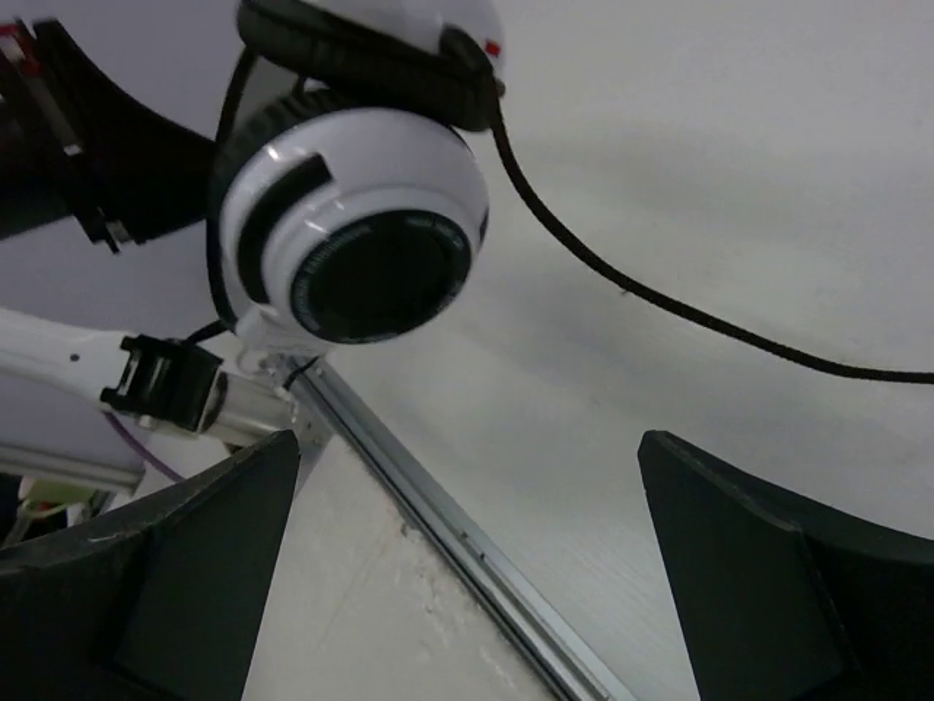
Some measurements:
Operator: How far ahead, along the approach direction, is the white ear cup at (x=358, y=234) from the gripper fingers in centimetres? Answer in JSON.
Robot: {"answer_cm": 7.6}
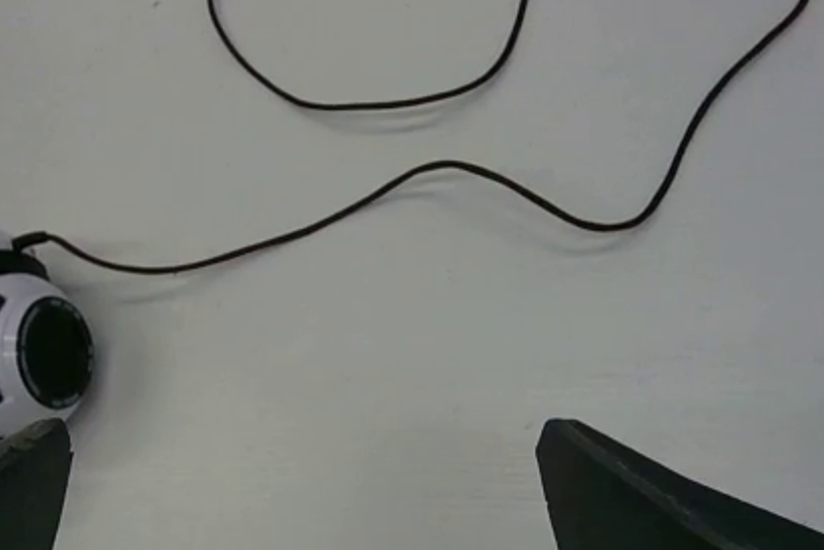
Operator: How far ahead, along the approach direction, is the headphones at (x=5, y=354) from the gripper fingers in centimetres? Answer in JSON.
Robot: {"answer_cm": 18.2}
